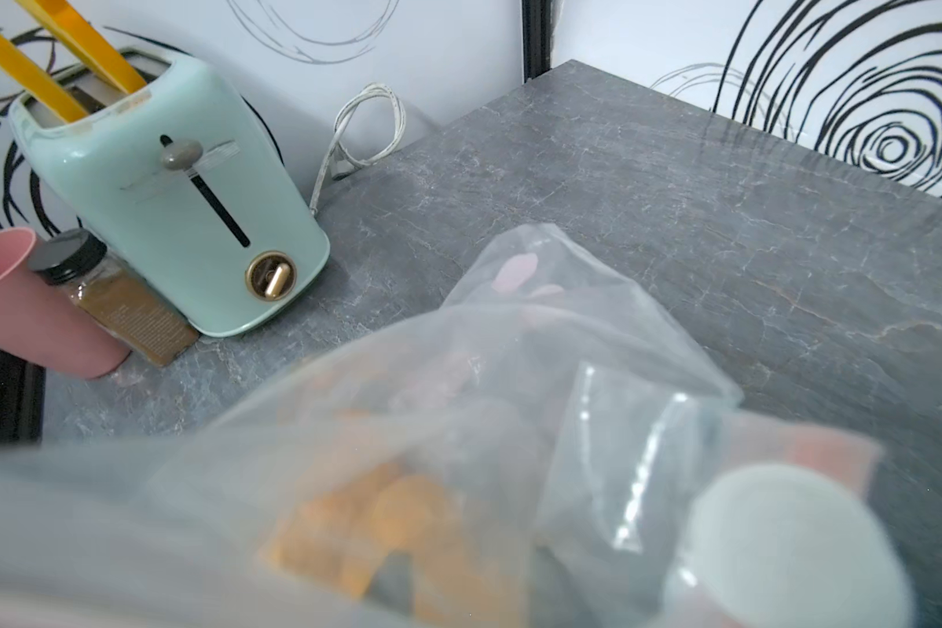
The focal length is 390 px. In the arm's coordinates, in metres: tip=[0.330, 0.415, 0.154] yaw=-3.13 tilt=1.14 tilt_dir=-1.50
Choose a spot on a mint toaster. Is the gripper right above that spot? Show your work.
Mint toaster: pixel (165, 170)
Where the gripper would land: (507, 625)
Gap right in the picture ~ -0.189 m
Gap up in the picture ~ 0.205 m
Picture right, in the arm's axes = (cos(yaw), sin(yaw)) = (cos(-3.13), sin(-3.13)) = (-1.000, -0.012)
Picture up, in the arm's axes = (-sin(yaw), cos(yaw)) = (0.012, -1.000)
Move = gap right * picture right + gap up * picture up = -0.189 * (-1.000, -0.012) + 0.205 * (0.012, -1.000) = (0.191, -0.203) m
Target = tip + move = (0.330, 0.415) + (0.191, -0.203) = (0.521, 0.212) m
Length of the move = sqrt(0.191**2 + (-0.203)**2) = 0.279 m
Lined up (within 0.02 m)? 0.279 >= 0.02, so no
